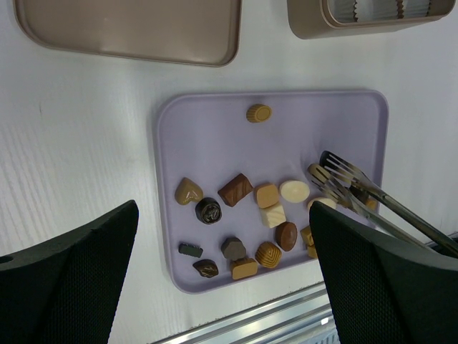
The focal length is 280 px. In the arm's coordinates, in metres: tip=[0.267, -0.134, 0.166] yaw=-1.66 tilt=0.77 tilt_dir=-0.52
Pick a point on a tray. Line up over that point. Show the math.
Tray: at (189, 31)
Going straight down, the gripper lands at: (168, 165)
Gap right in the picture ≈ 0.024 m
Gap up in the picture ≈ 0.128 m
Picture right, in the arm's axes = (cos(yaw), sin(yaw)) = (cos(-1.66), sin(-1.66)) = (-0.089, -0.996)
Picture up, in the arm's axes = (-sin(yaw), cos(yaw)) = (0.996, -0.089)
Move = gap right × picture right + gap up × picture up = 0.024 × (-0.089, -0.996) + 0.128 × (0.996, -0.089) = (0.125, -0.035) m
Goal = tip + move = (0.267, -0.134) + (0.125, -0.035) = (0.392, -0.169) m
Length of the move = √(0.125² + (-0.035)²) = 0.130 m
Lined up before moving (within 0.02 m)? 0.130 ≥ 0.02, so no
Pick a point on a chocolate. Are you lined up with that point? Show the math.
Chocolate: at (239, 186)
Going straight down, the gripper lands at: (168, 165)
Gap right in the picture ≈ 0.073 m
Gap up in the picture ≈ -0.027 m
Picture right, in the arm's axes = (cos(yaw), sin(yaw)) = (cos(-1.66), sin(-1.66)) = (-0.089, -0.996)
Picture up, in the arm's axes = (-sin(yaw), cos(yaw)) = (0.996, -0.089)
Move = gap right × picture right + gap up × picture up = 0.073 × (-0.089, -0.996) + (-0.027) × (0.996, -0.089) = (-0.033, -0.070) m
Goal = tip + move = (0.267, -0.134) + (-0.033, -0.070) = (0.234, -0.204) m
Length of the move = √((-0.033)² + (-0.070)²) = 0.077 m
Lined up (within 0.02 m)? 0.077 ≥ 0.02, so no
